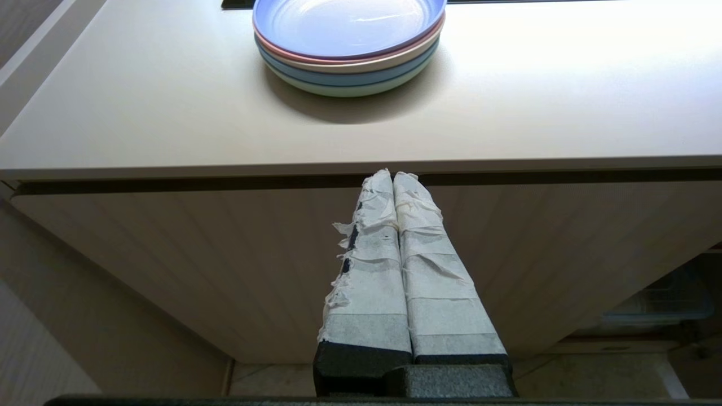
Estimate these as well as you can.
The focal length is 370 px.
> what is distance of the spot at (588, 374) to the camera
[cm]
Roughly 100.1 cm.
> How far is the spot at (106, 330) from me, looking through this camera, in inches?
Roughly 20.8 in.
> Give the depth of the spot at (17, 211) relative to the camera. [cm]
Roughly 38.3 cm.
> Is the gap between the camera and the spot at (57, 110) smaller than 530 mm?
Yes.
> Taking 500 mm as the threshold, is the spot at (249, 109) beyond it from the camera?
No.
